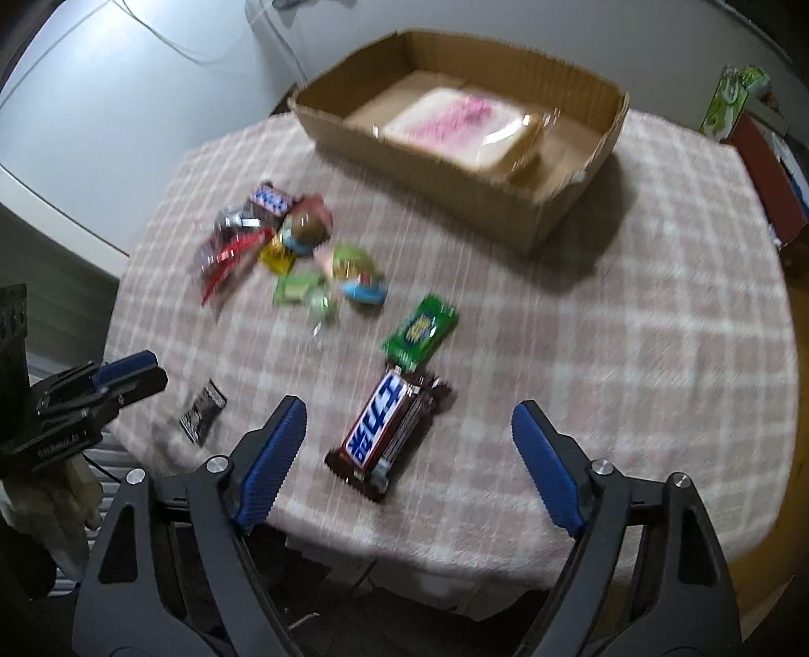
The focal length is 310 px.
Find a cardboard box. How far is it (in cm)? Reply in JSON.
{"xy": [386, 76], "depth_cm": 27.0}
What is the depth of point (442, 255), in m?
0.205
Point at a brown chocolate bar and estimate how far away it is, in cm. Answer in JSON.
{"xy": [403, 400], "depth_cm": 15.8}
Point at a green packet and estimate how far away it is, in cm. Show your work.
Position in the image: (419, 334)
Edges: (395, 362), (448, 304)
Span in pixels = sqrt((448 - 395)^2 + (362 - 304)^2) = 79 px
Physical span: about 4.7 cm
Depth = focal length * physical span / span in pixels = 310 * 4.7 / 79 = 18.4 cm
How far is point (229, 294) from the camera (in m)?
0.239
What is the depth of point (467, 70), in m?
0.240
